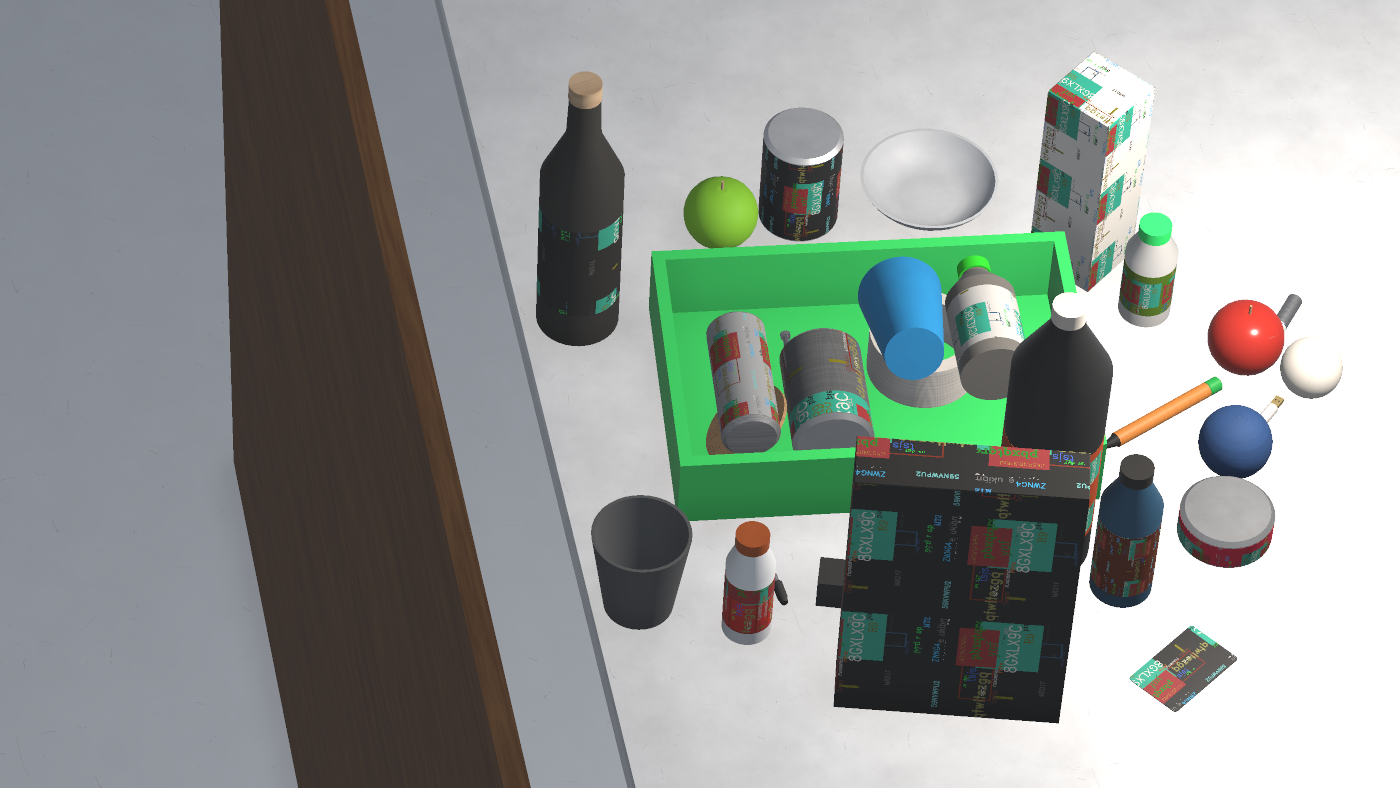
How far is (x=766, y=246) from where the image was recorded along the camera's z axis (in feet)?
17.208

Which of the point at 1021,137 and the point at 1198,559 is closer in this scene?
the point at 1198,559

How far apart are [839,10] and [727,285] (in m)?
0.417

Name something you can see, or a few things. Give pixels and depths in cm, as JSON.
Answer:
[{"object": "box", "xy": [1093, 164], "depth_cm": 520.9}, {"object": "can", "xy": [1226, 521], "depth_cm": 509.9}]

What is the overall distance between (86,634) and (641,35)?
1.080m

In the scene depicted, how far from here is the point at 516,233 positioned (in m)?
5.347

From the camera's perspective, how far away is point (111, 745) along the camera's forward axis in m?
6.091

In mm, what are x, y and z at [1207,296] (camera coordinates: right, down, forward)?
(469, -90, 5328)

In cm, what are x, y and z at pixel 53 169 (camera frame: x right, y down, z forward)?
(-74.6, -25.9, 664.9)

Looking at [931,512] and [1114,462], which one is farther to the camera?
[1114,462]

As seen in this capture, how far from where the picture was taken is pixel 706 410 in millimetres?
5205

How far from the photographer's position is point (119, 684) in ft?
20.165

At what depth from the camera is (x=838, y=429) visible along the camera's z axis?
5.121m

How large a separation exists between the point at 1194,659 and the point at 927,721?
0.248 metres

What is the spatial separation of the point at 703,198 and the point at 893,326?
288 mm

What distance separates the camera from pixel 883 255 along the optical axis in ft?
17.241

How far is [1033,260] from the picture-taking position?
207.92 inches
